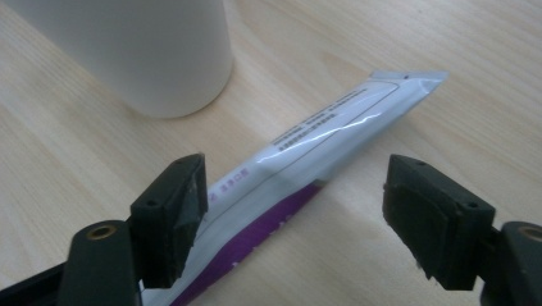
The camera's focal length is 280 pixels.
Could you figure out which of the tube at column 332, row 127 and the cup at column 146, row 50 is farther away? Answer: tube
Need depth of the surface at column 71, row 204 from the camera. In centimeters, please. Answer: 14.6
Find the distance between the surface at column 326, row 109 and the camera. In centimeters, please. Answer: 14.5
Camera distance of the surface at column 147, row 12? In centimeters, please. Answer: 8.8
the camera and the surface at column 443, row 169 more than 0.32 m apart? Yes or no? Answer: no
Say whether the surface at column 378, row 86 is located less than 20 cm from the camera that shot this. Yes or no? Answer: yes
